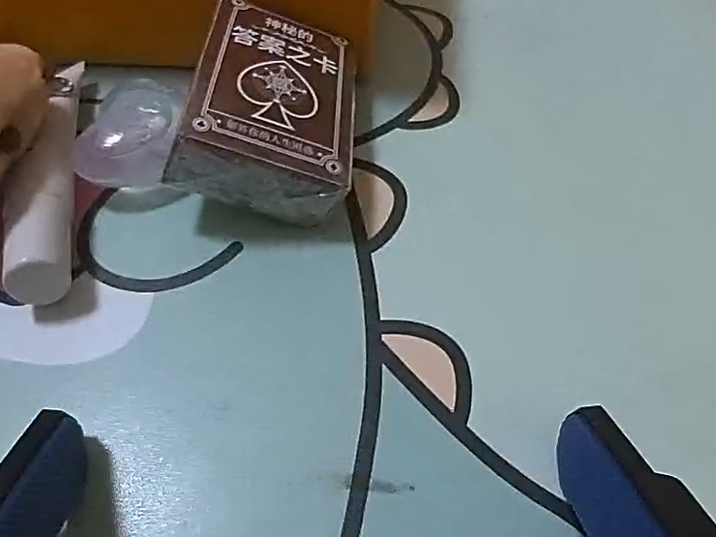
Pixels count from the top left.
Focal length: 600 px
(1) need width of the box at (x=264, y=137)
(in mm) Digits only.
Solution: 40
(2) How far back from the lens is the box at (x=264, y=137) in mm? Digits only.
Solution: 130
